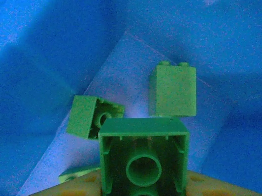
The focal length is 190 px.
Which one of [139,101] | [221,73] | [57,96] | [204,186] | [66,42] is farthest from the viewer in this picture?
[139,101]

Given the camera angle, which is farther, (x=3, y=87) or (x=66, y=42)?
(x=66, y=42)

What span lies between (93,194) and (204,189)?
0.04m

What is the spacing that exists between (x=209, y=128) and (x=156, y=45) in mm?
90

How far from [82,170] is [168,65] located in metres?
0.10

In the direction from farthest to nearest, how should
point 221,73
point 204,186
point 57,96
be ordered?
1. point 221,73
2. point 57,96
3. point 204,186

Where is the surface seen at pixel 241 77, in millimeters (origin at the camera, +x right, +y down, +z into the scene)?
(82, -15, 141)

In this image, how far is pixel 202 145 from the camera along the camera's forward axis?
0.17 m

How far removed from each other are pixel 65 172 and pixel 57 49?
10.5 cm

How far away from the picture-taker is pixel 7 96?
3.07 inches

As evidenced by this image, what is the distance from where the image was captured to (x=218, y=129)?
174 mm

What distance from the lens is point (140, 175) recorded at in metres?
0.07

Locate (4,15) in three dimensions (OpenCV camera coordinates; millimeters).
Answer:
(-41, -27, 66)

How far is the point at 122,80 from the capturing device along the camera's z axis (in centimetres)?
17.5

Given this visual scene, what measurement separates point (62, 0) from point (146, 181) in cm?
7.5

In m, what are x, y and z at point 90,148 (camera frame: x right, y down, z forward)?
(-0.034, 0.044, 0.165)

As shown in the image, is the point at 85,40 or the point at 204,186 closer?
the point at 204,186

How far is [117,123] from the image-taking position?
0.249 feet

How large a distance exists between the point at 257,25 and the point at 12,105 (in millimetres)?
123

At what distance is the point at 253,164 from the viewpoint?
12.2 centimetres

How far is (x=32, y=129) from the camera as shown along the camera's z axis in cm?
11.6

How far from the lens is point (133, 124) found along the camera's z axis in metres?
0.07

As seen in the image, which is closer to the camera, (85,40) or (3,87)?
(3,87)
